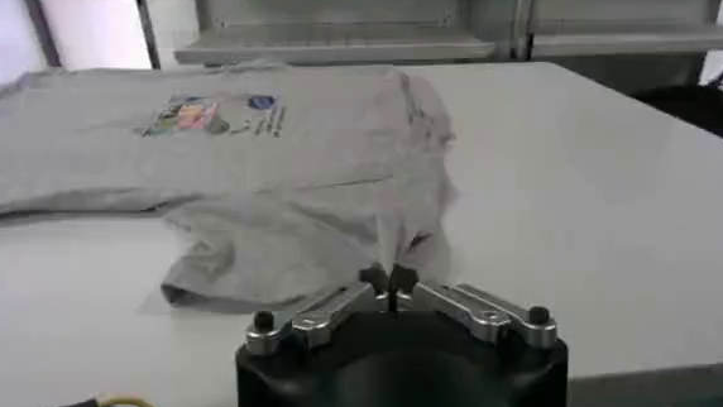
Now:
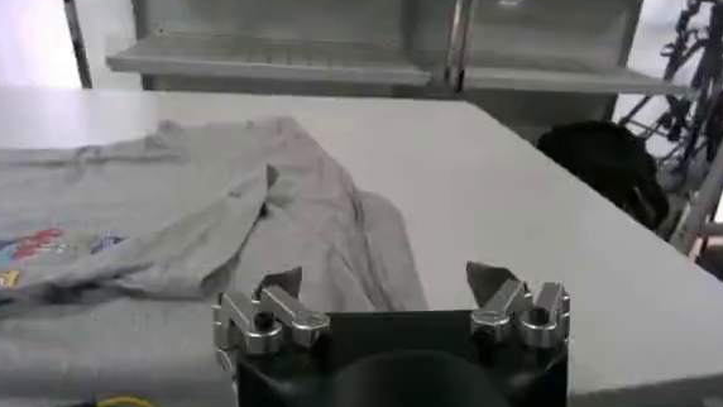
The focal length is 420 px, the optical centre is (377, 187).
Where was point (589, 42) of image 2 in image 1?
out of view
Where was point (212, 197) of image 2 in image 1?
[295, 159]
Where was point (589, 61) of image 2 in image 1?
[670, 21]
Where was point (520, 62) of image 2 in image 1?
[591, 27]
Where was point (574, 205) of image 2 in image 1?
[698, 155]
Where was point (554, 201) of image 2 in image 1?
[672, 152]
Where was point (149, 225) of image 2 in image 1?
[235, 186]
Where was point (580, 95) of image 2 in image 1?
[660, 60]
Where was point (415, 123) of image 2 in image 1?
[493, 85]
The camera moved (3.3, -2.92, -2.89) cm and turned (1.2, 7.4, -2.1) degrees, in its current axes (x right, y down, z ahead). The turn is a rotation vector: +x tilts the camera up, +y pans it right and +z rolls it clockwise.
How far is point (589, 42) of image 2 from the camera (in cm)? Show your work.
Same point in image 1: out of view, so can't triangulate
Depth by eye: about 174.6 cm
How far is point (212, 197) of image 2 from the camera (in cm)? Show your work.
Same point in image 1: (295, 159)
Lens distortion: small
With the camera's turn undone = (295, 159) rotated by (-1.2, -7.4, 2.1) degrees = (238, 163)
Shift in y = 163 - 197 = -34 px
Pixels from centre = 163 - 187 = -24 px
Depth = (focal length * move down - pixels from centre * move ahead) / shift = (420 * (-2.92) - (-24) * (-2.89)) / (-34) = (-1226.4 - 69.36) / (-34) = -1295.76 / (-34) = 38.1 cm
